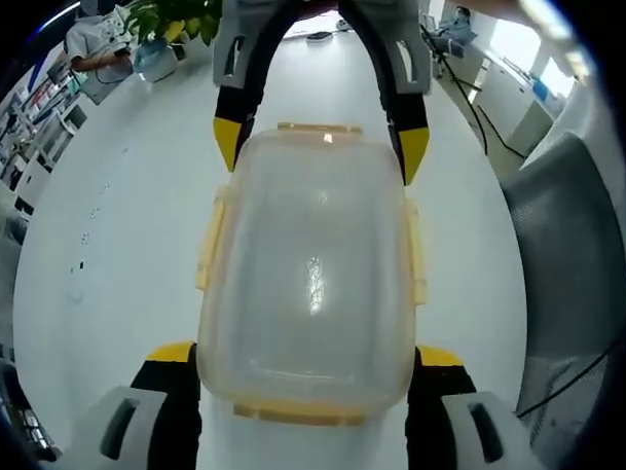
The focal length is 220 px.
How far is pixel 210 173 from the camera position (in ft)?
0.713

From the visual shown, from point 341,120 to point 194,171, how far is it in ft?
0.629

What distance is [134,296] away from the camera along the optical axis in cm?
15.9

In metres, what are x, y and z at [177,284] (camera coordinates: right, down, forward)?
(-0.123, 0.043, 0.167)

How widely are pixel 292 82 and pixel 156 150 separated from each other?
243 millimetres

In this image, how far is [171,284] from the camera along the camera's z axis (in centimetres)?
16.6

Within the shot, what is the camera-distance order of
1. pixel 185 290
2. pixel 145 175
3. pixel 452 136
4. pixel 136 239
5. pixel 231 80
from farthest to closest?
1. pixel 452 136
2. pixel 145 175
3. pixel 136 239
4. pixel 185 290
5. pixel 231 80

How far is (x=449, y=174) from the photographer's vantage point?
22.3 cm

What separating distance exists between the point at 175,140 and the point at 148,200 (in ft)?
0.343

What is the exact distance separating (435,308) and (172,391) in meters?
0.193

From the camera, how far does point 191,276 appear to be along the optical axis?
0.170 metres

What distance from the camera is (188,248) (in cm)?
18.1

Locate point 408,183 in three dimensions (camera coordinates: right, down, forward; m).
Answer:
(0.068, -0.037, 0.142)

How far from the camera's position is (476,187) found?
0.218 m

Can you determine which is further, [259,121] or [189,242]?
[259,121]

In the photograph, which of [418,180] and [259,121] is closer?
[418,180]

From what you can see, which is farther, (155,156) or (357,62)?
(357,62)

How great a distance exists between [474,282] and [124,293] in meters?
0.362

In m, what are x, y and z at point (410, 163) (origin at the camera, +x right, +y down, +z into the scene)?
(0.065, -0.048, 0.129)

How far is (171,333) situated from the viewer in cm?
14.8

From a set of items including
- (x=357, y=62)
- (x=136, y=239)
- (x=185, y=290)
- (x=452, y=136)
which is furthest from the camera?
(x=357, y=62)

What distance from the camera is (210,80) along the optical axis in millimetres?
331

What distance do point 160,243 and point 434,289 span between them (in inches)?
10.50
